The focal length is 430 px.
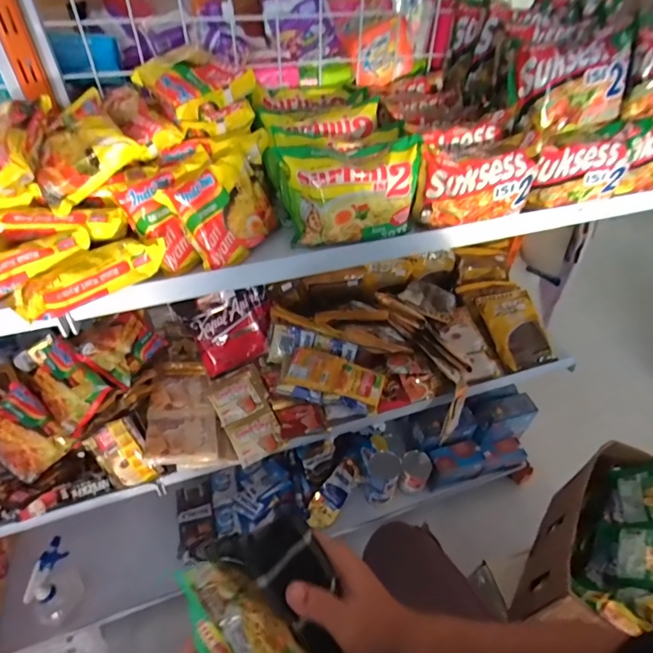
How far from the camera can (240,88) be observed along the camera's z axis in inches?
20.48

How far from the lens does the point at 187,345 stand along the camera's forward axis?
0.83m

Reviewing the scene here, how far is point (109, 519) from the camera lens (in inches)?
37.53

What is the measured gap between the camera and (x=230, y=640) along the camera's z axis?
0.986 feet

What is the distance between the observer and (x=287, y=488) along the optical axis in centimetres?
103.7

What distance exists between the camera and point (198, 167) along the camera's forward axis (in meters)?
0.48

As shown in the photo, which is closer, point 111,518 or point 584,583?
point 584,583

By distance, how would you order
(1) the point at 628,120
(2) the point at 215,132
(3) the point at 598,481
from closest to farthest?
(2) the point at 215,132 < (1) the point at 628,120 < (3) the point at 598,481

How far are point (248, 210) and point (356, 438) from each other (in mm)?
747

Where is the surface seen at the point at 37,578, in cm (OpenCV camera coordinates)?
(-54.5, 47.5, 81.0)

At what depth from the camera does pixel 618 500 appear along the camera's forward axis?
2.264ft

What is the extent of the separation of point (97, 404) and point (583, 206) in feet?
2.54

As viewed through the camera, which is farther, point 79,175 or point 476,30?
point 476,30

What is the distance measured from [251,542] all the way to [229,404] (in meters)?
0.42

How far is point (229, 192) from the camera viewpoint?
1.573 ft

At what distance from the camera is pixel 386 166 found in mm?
478

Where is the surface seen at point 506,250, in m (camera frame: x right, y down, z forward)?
(0.419, -0.177, 1.002)

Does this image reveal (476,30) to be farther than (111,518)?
No

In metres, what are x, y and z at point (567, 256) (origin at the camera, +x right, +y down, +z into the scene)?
(0.518, -0.150, 0.924)

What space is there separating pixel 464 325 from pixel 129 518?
853 mm

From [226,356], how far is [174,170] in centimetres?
40.0

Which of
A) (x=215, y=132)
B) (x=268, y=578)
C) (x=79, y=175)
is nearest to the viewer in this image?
(x=268, y=578)

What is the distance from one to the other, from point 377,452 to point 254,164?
719 mm
